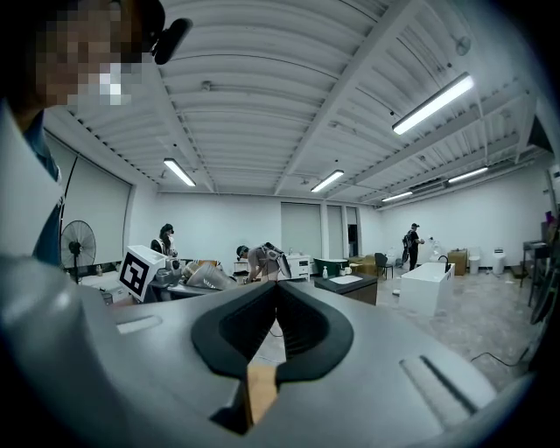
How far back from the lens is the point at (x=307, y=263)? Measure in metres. 3.876 metres.
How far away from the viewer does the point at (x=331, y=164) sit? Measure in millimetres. 2749 millimetres.
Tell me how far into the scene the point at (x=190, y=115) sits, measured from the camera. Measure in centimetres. 132.9 centimetres.
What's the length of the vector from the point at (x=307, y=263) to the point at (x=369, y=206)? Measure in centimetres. 388.9 centimetres.
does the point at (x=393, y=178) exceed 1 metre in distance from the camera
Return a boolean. True
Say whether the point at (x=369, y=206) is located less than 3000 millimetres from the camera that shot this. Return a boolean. False
